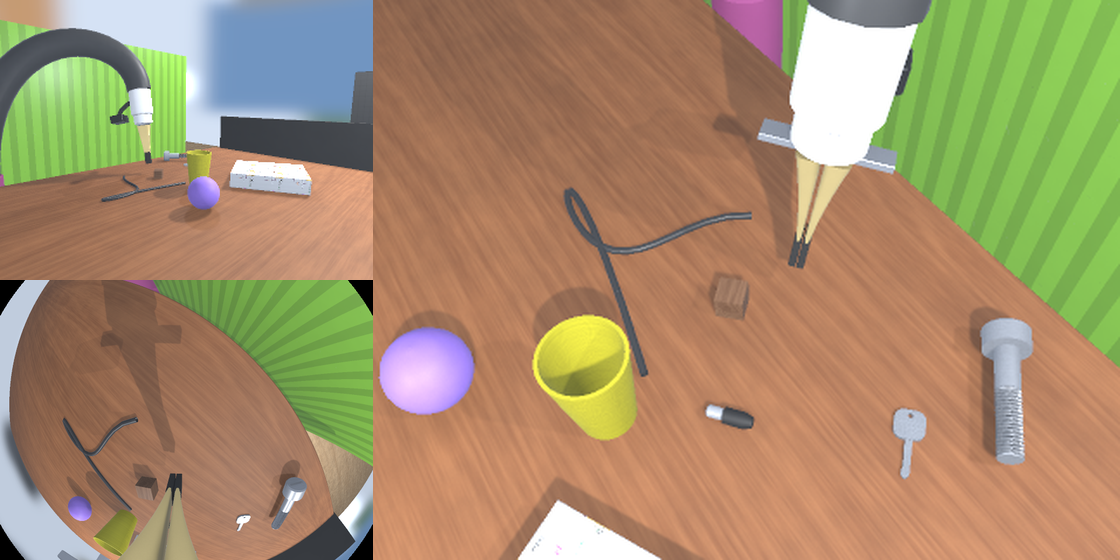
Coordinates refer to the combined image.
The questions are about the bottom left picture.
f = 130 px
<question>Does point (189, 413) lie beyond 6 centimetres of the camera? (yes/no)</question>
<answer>yes</answer>
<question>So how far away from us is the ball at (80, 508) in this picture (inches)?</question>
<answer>It's roughly 7 inches from the lens.</answer>
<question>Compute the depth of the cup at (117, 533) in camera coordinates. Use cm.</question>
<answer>Maybe 15 centimetres.</answer>
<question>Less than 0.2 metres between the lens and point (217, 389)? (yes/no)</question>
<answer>yes</answer>
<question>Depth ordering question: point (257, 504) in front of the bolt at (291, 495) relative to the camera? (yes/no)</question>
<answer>no</answer>
